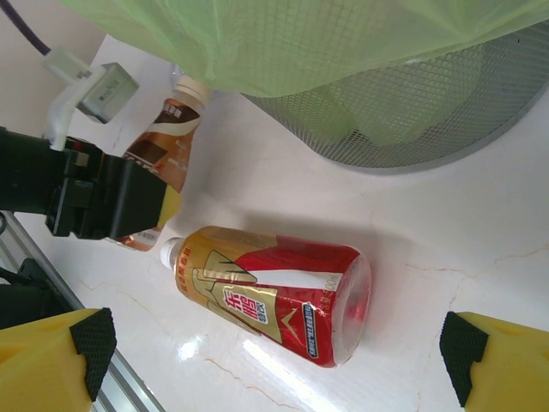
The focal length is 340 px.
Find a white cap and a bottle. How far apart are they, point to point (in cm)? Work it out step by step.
White cap: pixel (190, 88), depth: about 31.0 cm
Bottle: pixel (274, 296), depth: about 20.4 cm
Gap across the image: about 18.0 cm
Depth gap = 31.0 - 20.4 = 10.6 cm
Distance = sqrt(gap across the image^2 + depth gap^2) = sqrt(18.0^2 + 10.6^2) = 20.9 cm
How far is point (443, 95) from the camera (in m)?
0.169
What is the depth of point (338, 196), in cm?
27.8
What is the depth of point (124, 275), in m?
0.391
